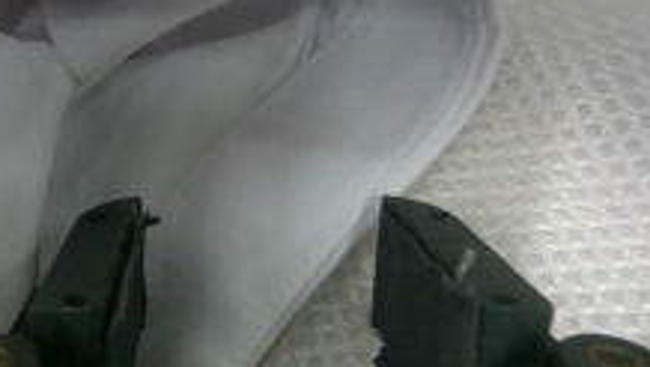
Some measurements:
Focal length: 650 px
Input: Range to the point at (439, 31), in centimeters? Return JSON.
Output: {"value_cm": 13.1}
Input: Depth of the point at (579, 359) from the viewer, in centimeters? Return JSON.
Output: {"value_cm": 7.3}
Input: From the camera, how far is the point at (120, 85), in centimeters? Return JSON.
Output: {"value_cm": 12.1}
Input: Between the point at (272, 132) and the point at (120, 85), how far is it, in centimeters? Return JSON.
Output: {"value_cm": 3.2}
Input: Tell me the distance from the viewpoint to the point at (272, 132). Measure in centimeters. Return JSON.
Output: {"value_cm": 13.4}
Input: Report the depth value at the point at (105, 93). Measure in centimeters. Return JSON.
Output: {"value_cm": 12.1}
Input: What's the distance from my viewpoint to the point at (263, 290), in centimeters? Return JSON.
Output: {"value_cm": 12.1}
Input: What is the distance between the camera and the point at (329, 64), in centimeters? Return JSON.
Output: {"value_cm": 13.6}
